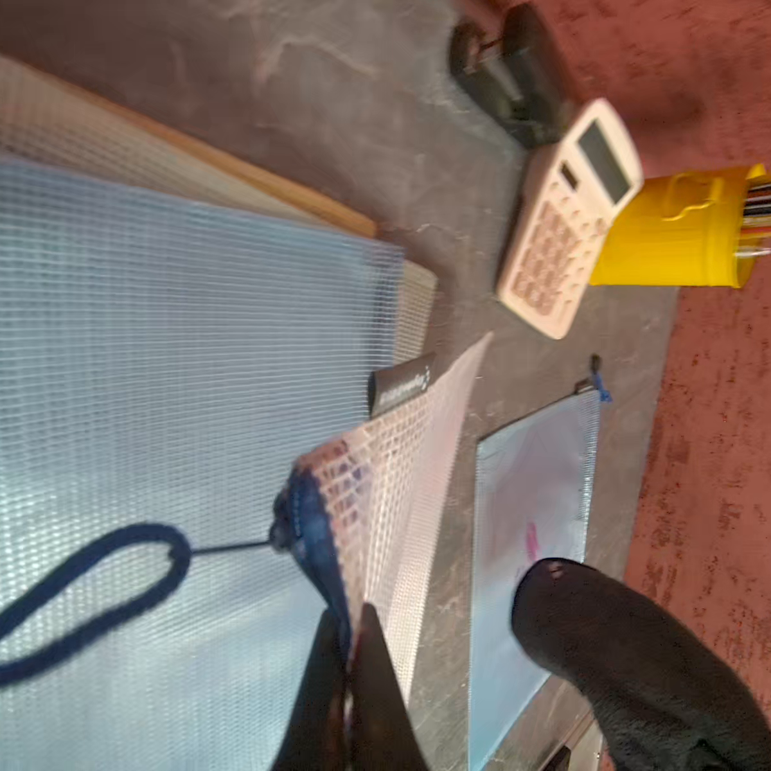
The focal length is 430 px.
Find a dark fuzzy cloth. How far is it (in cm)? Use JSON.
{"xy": [680, 716], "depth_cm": 26.3}
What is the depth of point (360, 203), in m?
0.235
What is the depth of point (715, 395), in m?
0.679
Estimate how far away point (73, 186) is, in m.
0.149
